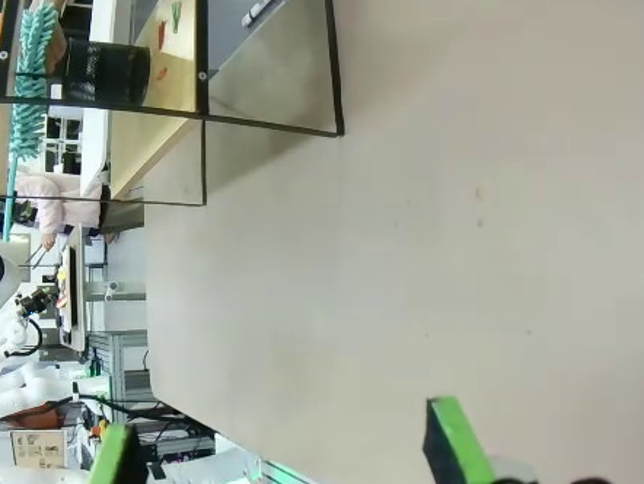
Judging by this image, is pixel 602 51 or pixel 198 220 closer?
pixel 602 51

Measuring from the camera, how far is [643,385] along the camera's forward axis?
0.266 meters

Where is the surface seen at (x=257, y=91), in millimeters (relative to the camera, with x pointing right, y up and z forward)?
(-88, 212, 711)

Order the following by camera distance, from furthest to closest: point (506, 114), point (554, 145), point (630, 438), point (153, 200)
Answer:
point (153, 200) → point (506, 114) → point (554, 145) → point (630, 438)

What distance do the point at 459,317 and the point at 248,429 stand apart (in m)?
0.441

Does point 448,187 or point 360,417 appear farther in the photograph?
point 360,417

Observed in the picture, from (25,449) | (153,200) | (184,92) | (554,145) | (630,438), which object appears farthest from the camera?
(25,449)

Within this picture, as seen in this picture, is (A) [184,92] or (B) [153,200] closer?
(A) [184,92]

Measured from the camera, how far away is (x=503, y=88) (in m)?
0.365

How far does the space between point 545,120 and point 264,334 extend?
1.521 ft

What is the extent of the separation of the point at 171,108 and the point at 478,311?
35.0 cm

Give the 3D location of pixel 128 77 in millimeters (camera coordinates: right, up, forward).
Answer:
(-239, 210, 609)

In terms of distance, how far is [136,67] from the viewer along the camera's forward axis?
60.7 cm

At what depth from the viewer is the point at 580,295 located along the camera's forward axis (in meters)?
0.311

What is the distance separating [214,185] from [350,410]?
462 mm

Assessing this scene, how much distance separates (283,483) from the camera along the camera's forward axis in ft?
2.978

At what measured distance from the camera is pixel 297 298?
2.001 ft

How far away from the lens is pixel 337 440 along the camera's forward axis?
53.4 centimetres

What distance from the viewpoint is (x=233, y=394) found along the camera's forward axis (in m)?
0.762

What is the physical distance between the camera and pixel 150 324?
1165 millimetres

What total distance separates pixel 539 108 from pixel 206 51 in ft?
0.964

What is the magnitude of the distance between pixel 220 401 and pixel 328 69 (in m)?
0.539

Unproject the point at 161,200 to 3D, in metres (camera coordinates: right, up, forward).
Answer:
(-0.344, 0.091, 1.086)
